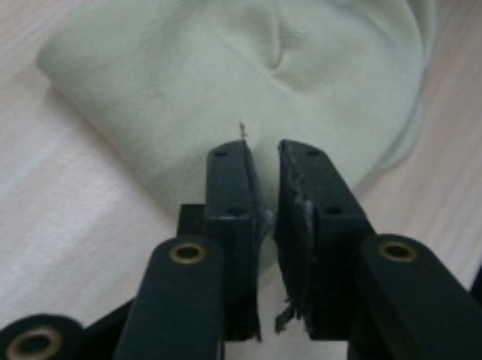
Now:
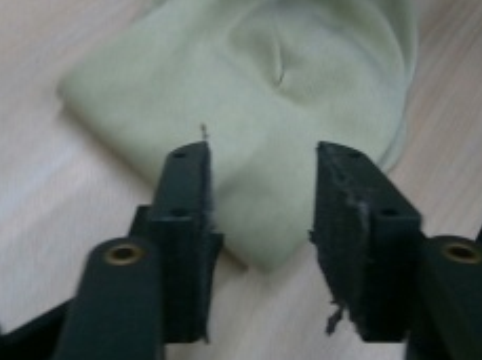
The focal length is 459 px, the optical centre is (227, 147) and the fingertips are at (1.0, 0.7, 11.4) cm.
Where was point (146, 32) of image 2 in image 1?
[134, 0]
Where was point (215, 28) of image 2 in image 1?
[209, 1]
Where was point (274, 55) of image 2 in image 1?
[272, 35]
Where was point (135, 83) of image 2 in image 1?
[119, 61]
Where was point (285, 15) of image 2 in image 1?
out of view
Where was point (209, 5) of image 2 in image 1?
out of view
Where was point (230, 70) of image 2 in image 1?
[223, 50]
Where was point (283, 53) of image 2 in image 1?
[281, 32]
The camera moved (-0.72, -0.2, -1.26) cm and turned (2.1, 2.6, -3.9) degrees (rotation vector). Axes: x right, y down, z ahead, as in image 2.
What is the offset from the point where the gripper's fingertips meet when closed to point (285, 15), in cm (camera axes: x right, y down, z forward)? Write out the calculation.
Match in image 1: out of view, so can't triangulate
Depth ≈ 15.1 cm
Right of the camera = (x - centre x) · depth / focal length = (285 - 227) · 15.1 / 459 = 1.9 cm
Down from the camera = (y - centre y) · depth / focal length = (15 - 147) · 15.1 / 459 = -4.3 cm
From the fingertips = (right, down, depth) - fingertips = (1.9, -4.3, 15.1) - (1.0, 0.7, 11.4) = (0.9, -5.0, 3.7) cm
Between the fingers? no
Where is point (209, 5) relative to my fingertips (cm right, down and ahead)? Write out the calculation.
Match in image 1: out of view, so can't triangulate
Depth ≈ 14.7 cm
Right of the camera = (x - centre x) · depth / focal length = (209 - 227) · 14.7 / 459 = -0.6 cm
Down from the camera = (y - centre y) · depth / focal length = (5 - 147) · 14.7 / 459 = -4.5 cm
From the fingertips = (right, down, depth) - fingertips = (-0.6, -4.5, 14.7) - (1.0, 0.7, 11.4) = (-1.6, -5.2, 3.3) cm
Between the fingers? no
